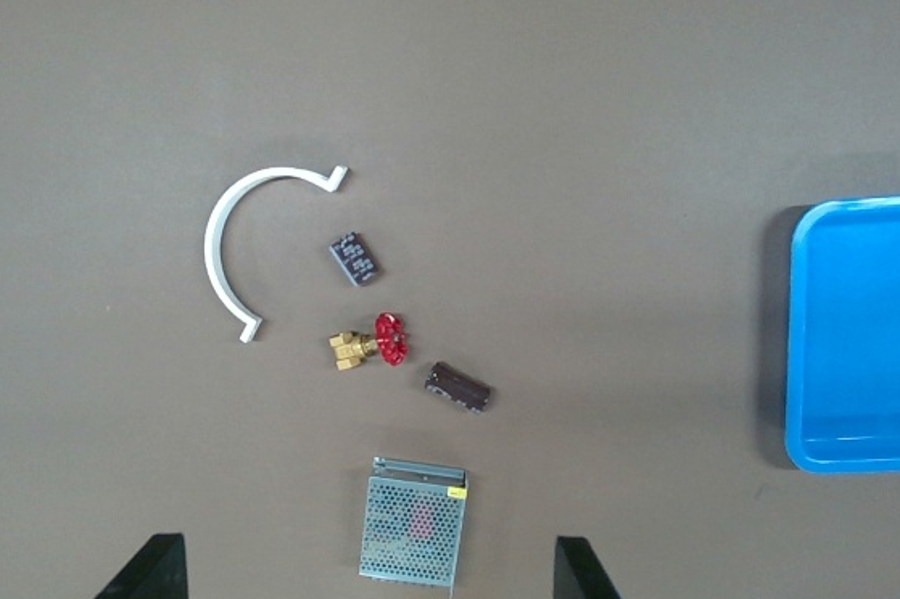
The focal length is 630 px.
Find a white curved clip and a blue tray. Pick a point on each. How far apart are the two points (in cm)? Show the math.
White curved clip: pixel (216, 224), depth ≈ 61.0 cm
Blue tray: pixel (852, 345), depth ≈ 61.3 cm
Gap across the image ≈ 63.9 cm
Depth gap = 61.3 − 61.0 = 0.3 cm
Straight-line distance = √(gap across the image² + depth gap²) = √(63.9² + 0.3²) = 63.9 cm
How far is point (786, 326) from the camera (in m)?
0.62
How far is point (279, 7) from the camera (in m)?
0.59
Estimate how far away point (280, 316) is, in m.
0.64
